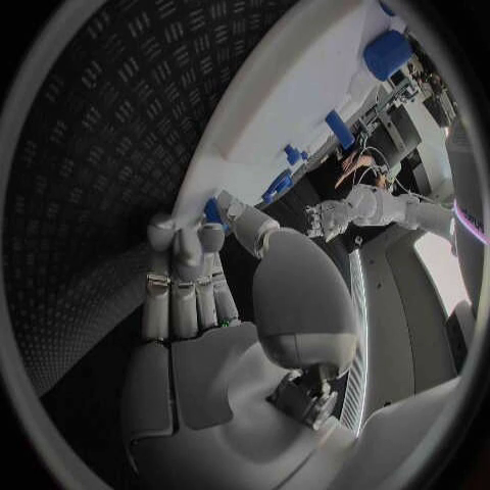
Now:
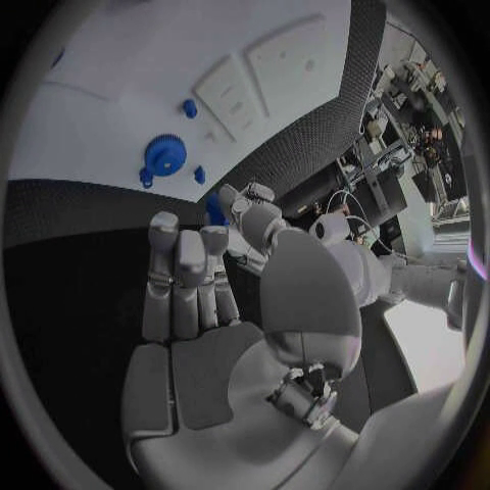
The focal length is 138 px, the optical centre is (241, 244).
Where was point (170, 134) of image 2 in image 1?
[286, 168]
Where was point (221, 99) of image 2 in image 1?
[316, 144]
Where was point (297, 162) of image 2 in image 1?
[332, 140]
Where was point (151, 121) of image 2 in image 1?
[282, 167]
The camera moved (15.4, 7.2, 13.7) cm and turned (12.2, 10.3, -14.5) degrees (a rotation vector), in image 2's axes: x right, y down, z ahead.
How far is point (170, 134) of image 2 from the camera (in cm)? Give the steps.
Same point in image 1: (286, 168)
Lens distortion: too large to triangulate
Depth ≈ 14.5 cm
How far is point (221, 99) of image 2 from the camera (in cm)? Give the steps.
Same point in image 1: (316, 144)
Lens distortion: too large to triangulate
Depth ≈ 13.0 cm
